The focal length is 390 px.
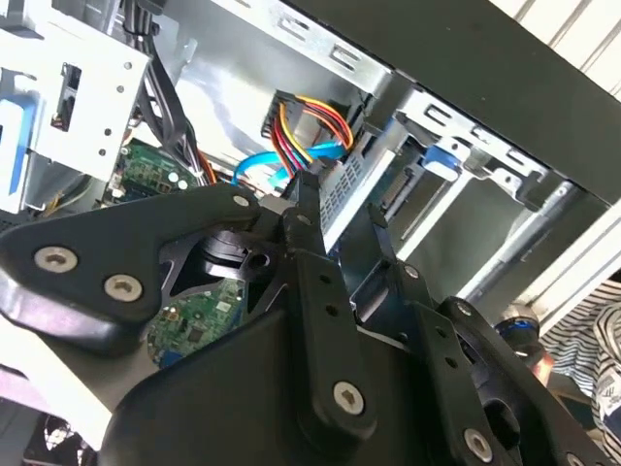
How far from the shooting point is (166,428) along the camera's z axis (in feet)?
0.175

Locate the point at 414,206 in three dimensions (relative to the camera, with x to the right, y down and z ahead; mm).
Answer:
(56, -13, 204)

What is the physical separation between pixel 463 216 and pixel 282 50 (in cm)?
18.6

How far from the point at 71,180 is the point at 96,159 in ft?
0.212

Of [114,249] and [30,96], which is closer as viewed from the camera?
[114,249]

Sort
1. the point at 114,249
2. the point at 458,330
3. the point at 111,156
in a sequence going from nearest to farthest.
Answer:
the point at 114,249 → the point at 458,330 → the point at 111,156

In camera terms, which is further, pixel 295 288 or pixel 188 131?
pixel 188 131

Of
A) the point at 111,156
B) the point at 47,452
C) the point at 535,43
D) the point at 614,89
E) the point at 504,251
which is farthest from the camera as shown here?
the point at 614,89

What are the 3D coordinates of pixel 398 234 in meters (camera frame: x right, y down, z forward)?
(0.049, 0.002, 0.212)

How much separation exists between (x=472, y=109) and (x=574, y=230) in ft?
0.297

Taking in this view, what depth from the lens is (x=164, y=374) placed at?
61mm

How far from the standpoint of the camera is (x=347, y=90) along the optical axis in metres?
0.305

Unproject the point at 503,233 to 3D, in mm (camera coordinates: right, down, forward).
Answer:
(109, 1, 216)

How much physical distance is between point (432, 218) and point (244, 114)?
0.191 metres

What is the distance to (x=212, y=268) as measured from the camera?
0.102 m

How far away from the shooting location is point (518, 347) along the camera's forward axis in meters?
0.433

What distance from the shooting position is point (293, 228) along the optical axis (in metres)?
0.111

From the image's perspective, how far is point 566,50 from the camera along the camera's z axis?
317 mm

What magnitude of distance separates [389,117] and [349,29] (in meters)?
0.039

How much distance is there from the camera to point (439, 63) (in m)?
0.147

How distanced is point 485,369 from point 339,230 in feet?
0.413

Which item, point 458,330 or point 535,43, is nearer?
point 458,330

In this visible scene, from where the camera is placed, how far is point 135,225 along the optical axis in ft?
0.267
